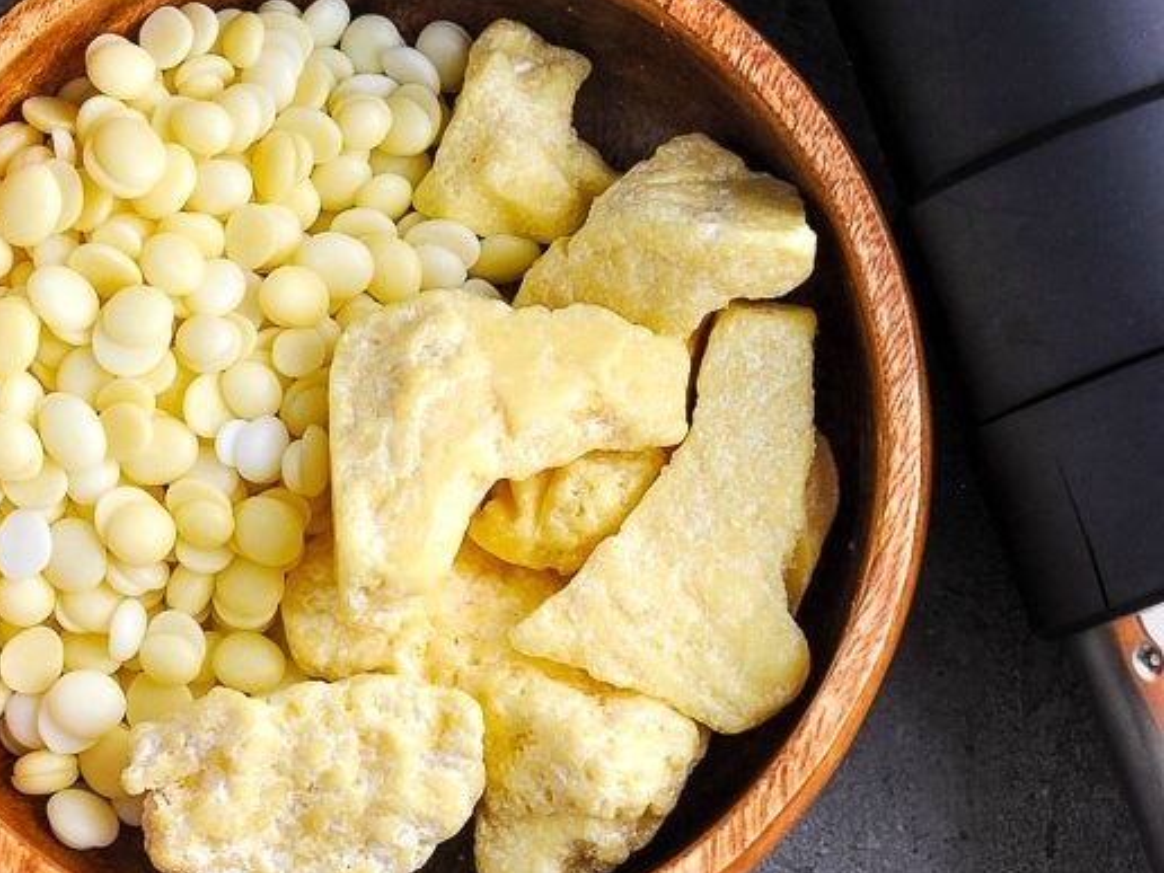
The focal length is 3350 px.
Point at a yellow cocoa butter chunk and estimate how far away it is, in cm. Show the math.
Location: (709, 542)
Edges: (655, 695), (790, 307)
Apparent size = √((790 − 655)² + (695 − 307)²) = 411 px
Real size ≈ 4.9 cm
Distance = focal length × real size ÷ apparent size = 3350 × 4.9 ÷ 411 = 39.9 cm
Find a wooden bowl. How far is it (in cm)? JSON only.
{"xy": [625, 116], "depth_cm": 43.5}
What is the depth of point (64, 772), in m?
0.41
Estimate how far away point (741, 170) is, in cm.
41.8
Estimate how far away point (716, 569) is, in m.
0.40
